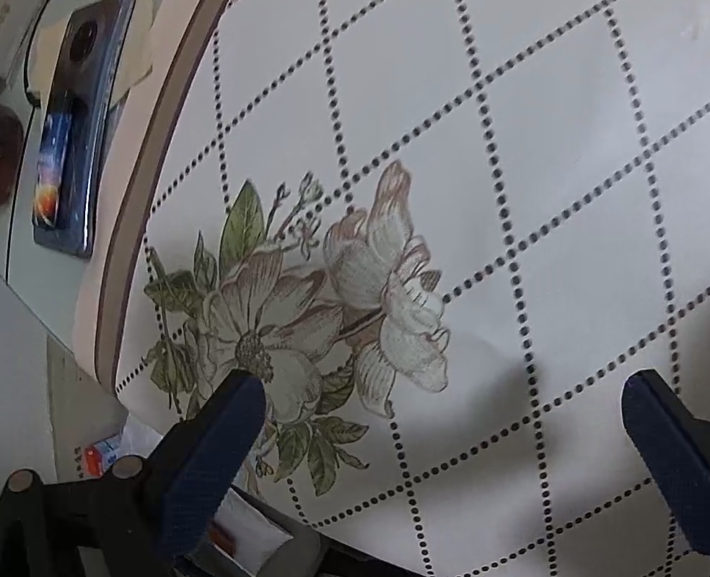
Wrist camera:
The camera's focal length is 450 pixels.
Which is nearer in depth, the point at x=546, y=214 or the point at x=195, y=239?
point at x=546, y=214
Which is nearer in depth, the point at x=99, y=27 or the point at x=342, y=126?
point at x=342, y=126
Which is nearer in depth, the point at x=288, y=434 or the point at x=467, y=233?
point at x=467, y=233
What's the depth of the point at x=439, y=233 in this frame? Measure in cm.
15.9
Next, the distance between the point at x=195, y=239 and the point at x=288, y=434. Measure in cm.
9.9
